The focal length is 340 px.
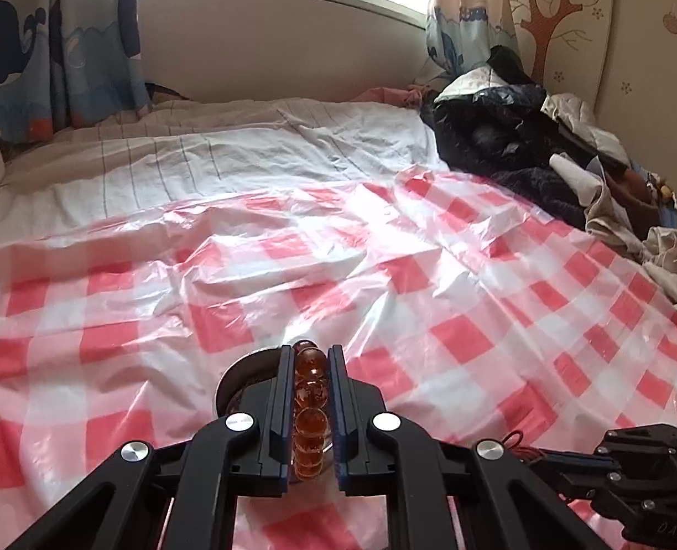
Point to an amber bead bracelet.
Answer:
(308, 410)

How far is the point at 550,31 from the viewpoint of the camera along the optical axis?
998mm

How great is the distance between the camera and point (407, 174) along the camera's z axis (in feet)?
2.142

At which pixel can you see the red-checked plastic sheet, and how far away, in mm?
(98, 330), 253 mm

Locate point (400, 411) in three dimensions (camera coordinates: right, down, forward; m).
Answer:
(0.053, 0.114, 0.266)

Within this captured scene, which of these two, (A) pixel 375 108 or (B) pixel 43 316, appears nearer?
(B) pixel 43 316

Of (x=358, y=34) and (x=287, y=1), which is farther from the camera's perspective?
(x=358, y=34)

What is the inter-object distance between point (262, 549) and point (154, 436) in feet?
0.371

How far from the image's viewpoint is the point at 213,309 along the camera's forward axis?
1.054ft

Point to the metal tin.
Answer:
[238, 378]

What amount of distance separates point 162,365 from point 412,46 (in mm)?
1407

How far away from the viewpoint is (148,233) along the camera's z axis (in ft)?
1.229

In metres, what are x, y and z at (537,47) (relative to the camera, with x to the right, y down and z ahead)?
(0.928, -1.000, 1.082)

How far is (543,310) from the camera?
1.307 feet

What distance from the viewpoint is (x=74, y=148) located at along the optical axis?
50.0 cm

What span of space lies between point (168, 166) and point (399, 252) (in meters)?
0.444

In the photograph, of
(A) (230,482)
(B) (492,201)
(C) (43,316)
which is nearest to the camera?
(A) (230,482)

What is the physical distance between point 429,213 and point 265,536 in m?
0.534

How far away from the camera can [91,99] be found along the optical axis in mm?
558

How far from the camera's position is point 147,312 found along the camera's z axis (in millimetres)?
292
